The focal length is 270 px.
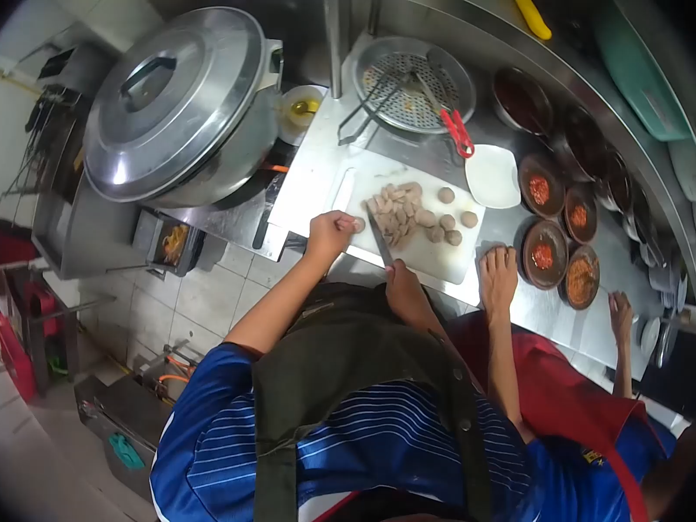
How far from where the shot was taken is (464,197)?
0.528 meters

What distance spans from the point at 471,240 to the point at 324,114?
1.372ft

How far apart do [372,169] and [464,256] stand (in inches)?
10.31

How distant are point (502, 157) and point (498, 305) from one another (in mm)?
340

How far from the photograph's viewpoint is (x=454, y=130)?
0.429 meters

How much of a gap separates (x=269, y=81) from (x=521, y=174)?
579 mm

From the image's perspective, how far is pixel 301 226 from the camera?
543mm

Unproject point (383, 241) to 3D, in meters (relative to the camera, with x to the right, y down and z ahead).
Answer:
(0.069, -0.038, 0.515)

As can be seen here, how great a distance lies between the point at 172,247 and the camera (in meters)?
0.987

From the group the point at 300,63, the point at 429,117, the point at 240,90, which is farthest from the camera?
the point at 300,63

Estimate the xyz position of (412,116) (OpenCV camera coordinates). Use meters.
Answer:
(0.139, -0.306, 0.497)

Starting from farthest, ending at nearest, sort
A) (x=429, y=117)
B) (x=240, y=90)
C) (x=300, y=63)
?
(x=300, y=63) → (x=429, y=117) → (x=240, y=90)

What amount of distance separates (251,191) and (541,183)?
833 millimetres

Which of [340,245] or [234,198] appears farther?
[234,198]

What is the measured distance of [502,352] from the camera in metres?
0.437

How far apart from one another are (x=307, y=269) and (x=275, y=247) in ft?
1.324

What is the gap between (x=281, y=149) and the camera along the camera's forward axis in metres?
0.749

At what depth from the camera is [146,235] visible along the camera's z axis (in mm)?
890

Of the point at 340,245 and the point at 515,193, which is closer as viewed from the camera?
the point at 340,245

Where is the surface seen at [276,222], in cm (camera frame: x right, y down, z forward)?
(-15.0, -8.2, 54.4)

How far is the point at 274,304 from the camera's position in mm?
394

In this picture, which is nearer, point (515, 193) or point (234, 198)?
point (515, 193)

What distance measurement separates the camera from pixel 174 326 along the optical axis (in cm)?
149.3
